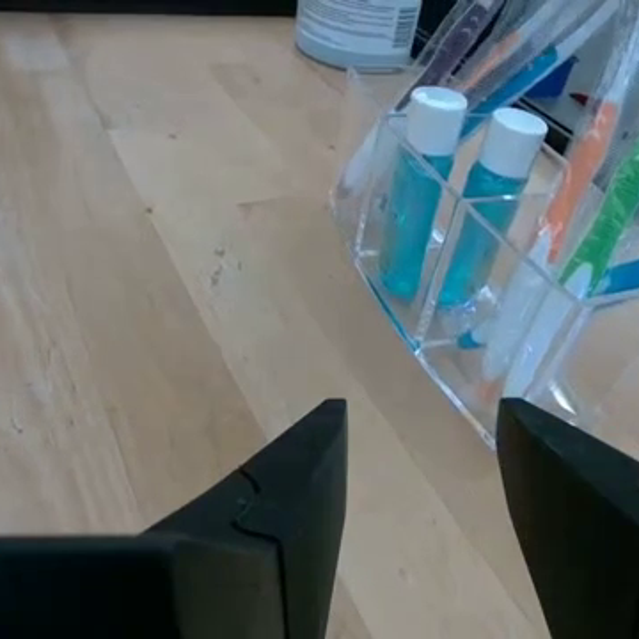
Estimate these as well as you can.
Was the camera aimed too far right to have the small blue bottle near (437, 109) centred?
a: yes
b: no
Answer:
b
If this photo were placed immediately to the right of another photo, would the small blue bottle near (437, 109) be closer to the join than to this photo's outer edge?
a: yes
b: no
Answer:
b
